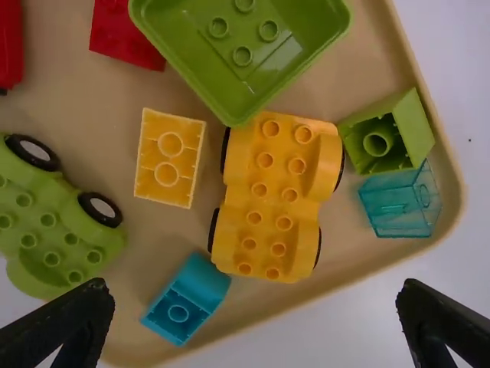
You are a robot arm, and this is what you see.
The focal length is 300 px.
**Question:** If the blue block at x=184, y=300 slid into the green block at x=387, y=138, which way would the green block at x=387, y=138 get knocked from the camera's view, right or left?
Options: right | left
**Answer:** right

**Question:** If the arm must stay on the far side of the blue block at x=184, y=300 from the green block at x=387, y=138, which side of the blue block at x=184, y=300 should it be on, right or left?
Options: left | right
**Answer:** left

**Question:** Moving the yellow block at x=168, y=157 away from the photo's centre by pulling: which side is the puller on, left or right?
Options: right | left
**Answer:** left

**Question:** If the hand sits mid-frame, which side of it, right or left, has less room to spare because of the yellow block at x=168, y=157?
Options: right | left
**Answer:** left

**Question:** A graduated filter darkens the photo progressively toward its bottom edge. Which of the blue block at x=184, y=300 or the green block at x=387, y=138 gets darkened more?
Options: the blue block | the green block
**Answer:** the blue block

